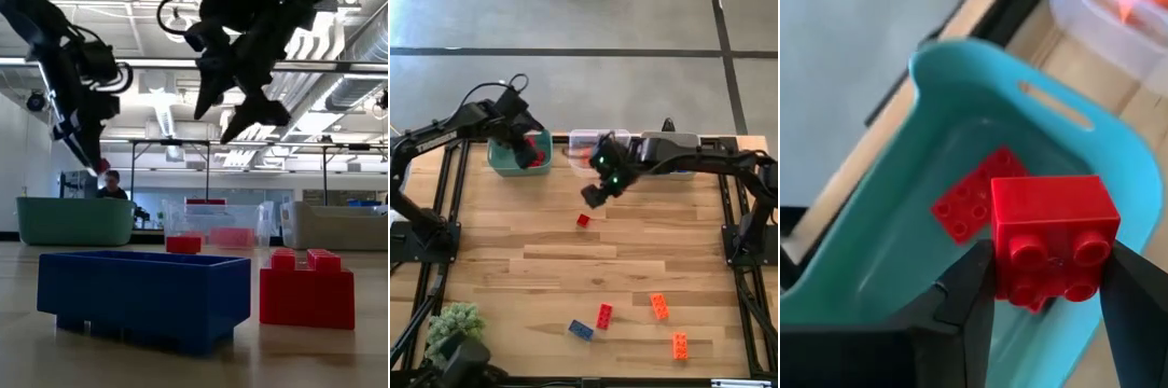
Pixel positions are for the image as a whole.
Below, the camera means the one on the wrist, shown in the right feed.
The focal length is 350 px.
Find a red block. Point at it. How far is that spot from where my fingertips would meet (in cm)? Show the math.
Where the fingertips would meet: at (1047, 258), depth ≈ 11.0 cm
Red block: at (1052, 237), depth ≈ 8.8 cm
Ahead = object depth - fingertip depth = 8.8 - 11.0 = -2.2 cm
Right of the fingertips ≈ -0.1 cm
Down from the fingertips ≈ -0.9 cm
Distance = √(ahead² + right² + down²) = √((-2.2)² + (-0.1)² + (-0.9)²) = 2.4 cm
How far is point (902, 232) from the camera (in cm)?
24.3
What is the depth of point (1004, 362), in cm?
22.5
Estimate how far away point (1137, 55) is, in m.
0.235
